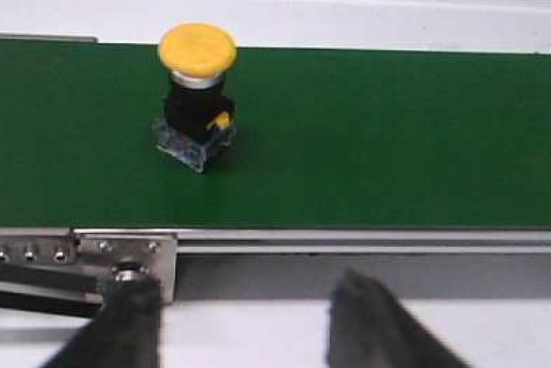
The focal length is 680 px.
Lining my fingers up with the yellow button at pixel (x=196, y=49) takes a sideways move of 23 mm to the left.
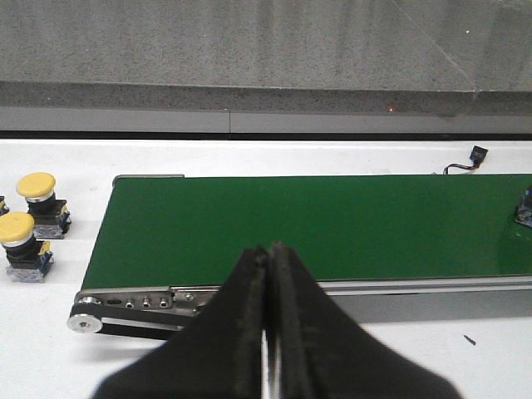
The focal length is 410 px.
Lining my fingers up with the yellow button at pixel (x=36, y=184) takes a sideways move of 240 mm to the left.
